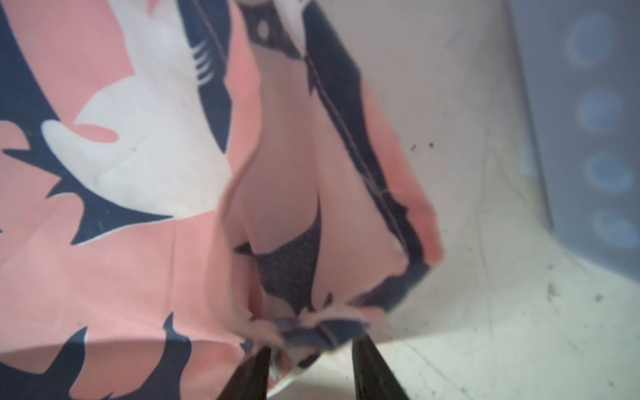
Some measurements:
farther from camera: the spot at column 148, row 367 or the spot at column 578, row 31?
The spot at column 148, row 367

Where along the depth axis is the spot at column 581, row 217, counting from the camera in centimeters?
7.0 centimeters

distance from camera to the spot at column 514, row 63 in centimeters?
7.7 centimeters

